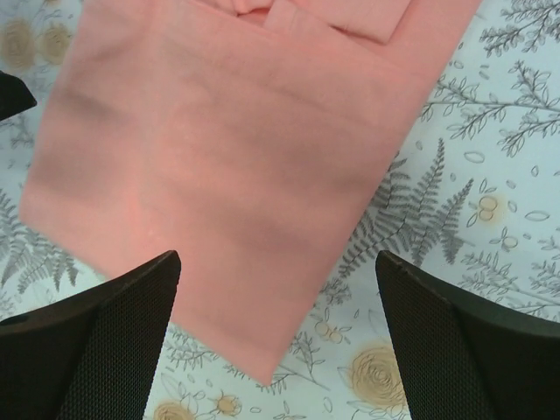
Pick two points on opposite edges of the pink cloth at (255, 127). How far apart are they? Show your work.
Physical size ≈ 22.0 cm
Endpoints: (78, 29), (373, 193)
Size in the image = √((373 - 78)² + (193 - 29)²) = 338 px
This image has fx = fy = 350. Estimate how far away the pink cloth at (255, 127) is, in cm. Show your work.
Distance = focal length · physical size / size in the image = 350 · 22.0 / 338 = 22.8 cm
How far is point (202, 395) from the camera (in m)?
0.26
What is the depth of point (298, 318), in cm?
22.9
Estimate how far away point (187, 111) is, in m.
0.22
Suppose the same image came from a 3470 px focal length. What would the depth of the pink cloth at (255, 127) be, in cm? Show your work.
Distance = focal length · physical size / size in the image = 3470 · 22.0 / 338 = 225.9 cm
